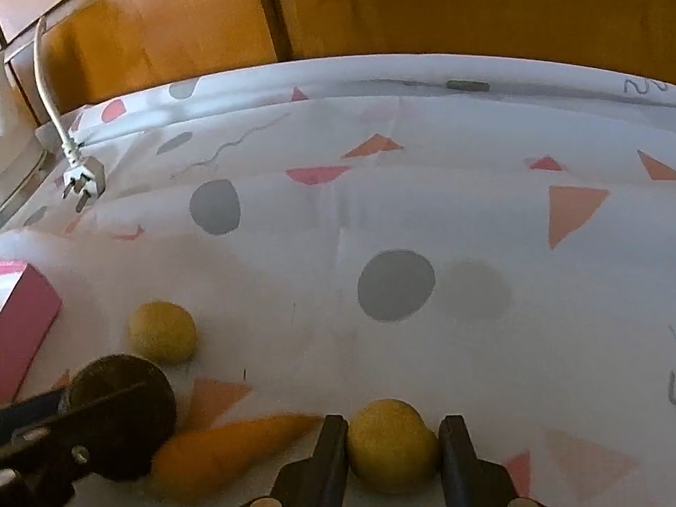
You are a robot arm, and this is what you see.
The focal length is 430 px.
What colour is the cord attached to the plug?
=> White
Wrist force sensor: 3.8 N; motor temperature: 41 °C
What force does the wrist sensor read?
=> 3.8 N
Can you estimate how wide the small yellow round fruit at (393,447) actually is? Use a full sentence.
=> A grasp on the small yellow round fruit at (393,447) requires a jaw opening of about 2.5cm.
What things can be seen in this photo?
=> There are yellow round objects, an orange carrot-shaped object, a power plug on a cord, a pink-edged object, a dark round object and black gripper parts on a patterned cloth.
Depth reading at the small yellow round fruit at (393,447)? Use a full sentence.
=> The distance from the camera to the small yellow round fruit at (393,447) is 10.7cm.
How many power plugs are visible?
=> One
